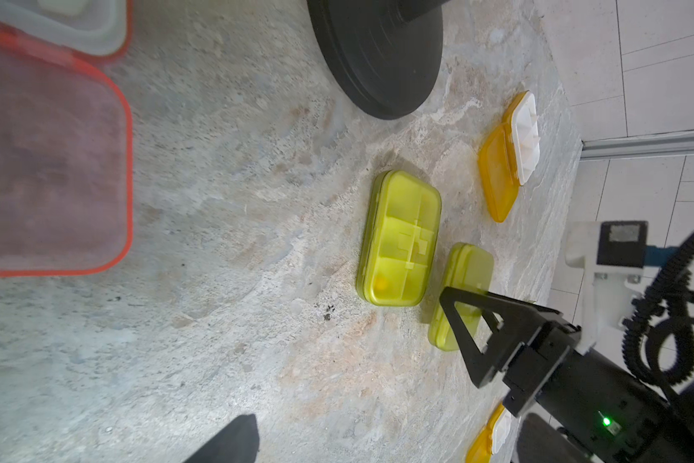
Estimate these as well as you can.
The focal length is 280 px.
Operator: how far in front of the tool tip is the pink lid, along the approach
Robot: about 4.3 cm
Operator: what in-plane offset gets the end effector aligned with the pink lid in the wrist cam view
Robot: 11.8 cm to the left and 7.0 cm up
